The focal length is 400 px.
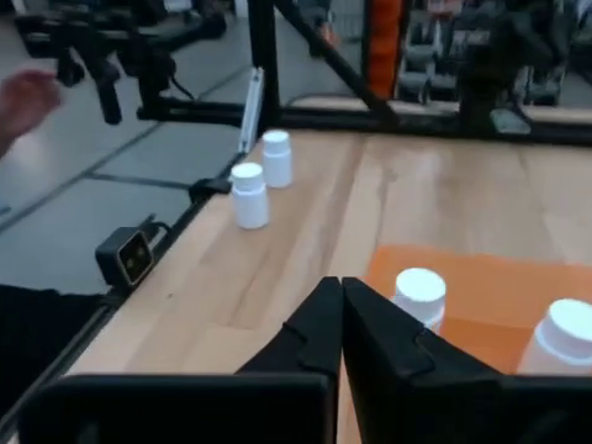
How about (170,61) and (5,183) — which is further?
(5,183)

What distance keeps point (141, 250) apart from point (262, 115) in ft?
1.318

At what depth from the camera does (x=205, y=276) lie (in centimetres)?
41.5

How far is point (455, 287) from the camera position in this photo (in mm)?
378

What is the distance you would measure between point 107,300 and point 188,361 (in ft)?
0.383

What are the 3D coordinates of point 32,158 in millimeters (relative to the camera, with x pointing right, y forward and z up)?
(-1716, 2584, 413)

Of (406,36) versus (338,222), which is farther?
(406,36)

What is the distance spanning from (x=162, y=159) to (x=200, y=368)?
2.352 m

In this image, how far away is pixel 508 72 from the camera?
60.0 centimetres

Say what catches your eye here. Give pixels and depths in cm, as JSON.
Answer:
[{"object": "basket", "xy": [496, 302], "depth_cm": 36.3}]

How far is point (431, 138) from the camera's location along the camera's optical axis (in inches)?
26.52

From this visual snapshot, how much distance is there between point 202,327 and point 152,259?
0.107m

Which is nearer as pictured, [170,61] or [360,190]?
[360,190]

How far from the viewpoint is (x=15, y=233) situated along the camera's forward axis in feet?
6.184

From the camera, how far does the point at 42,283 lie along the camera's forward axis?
1589mm

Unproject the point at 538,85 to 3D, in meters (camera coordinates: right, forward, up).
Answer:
(1.253, 2.041, 0.705)

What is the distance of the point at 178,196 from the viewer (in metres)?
2.099

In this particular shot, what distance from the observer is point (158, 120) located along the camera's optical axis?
2.616 feet
